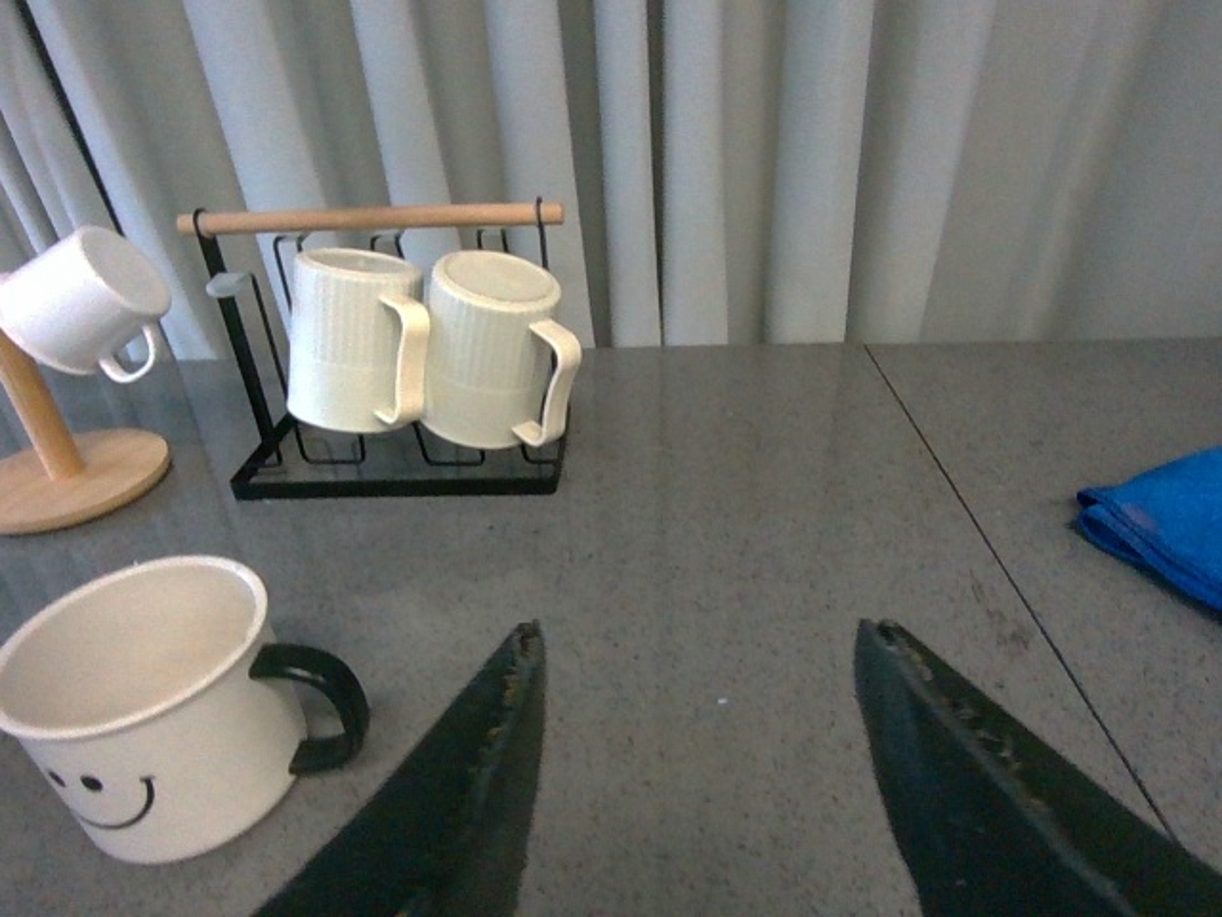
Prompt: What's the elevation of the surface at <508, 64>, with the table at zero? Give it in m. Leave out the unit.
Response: 0.250

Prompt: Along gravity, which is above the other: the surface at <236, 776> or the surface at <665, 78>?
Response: surface at <665, 78>

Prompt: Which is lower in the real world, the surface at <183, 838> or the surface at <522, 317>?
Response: surface at <183, 838>

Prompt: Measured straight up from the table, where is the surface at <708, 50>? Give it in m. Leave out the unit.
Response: 0.255

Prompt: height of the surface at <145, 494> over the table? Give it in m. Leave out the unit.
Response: 0.000

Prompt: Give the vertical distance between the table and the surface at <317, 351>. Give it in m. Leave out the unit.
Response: 0.115

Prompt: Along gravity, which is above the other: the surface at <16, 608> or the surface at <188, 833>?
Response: surface at <188, 833>

